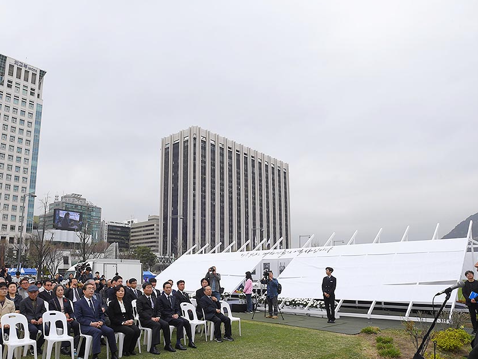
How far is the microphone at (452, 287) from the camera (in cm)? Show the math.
Opposite edges: (435, 295), (465, 281)
Real size across the view ≈ 25.5 cm
Size in pixels = √((465 − 435)² + (295 − 281)²) = 33 px
Focal length ≈ 350 px
Distance from the camera = focal length × real size ÷ size in pixels = 350 × 25.5 ÷ 33 = 270.5 cm
